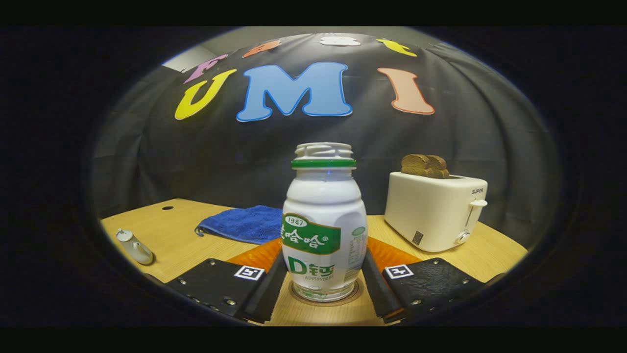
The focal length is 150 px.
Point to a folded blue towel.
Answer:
(245,223)

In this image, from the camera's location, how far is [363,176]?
396mm

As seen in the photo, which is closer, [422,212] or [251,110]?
[422,212]

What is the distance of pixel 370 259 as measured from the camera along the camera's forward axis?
0.094 metres

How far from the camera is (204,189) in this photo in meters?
0.478

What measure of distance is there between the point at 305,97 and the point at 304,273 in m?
0.448

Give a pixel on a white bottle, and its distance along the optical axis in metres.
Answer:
(323, 230), 0.080 metres

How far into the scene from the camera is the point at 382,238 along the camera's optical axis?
0.919 ft

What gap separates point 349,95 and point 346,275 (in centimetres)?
45.3

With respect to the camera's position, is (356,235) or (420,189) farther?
(420,189)

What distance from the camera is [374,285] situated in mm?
66

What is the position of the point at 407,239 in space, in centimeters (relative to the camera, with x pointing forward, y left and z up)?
(25.5, -20.5, -12.6)

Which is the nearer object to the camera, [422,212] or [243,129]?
[422,212]

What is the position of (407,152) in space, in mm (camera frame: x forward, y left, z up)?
(354, -273, 119)

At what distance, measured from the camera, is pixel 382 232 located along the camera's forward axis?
0.308 m

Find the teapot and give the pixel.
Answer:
(134, 247)

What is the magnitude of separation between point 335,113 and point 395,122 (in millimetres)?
178

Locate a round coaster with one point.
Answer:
(326, 304)

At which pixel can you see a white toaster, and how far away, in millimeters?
(433, 211), 194 millimeters

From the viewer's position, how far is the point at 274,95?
35.2 centimetres

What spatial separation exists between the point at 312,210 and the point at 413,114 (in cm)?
47.7

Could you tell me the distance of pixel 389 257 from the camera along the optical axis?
0.297 feet
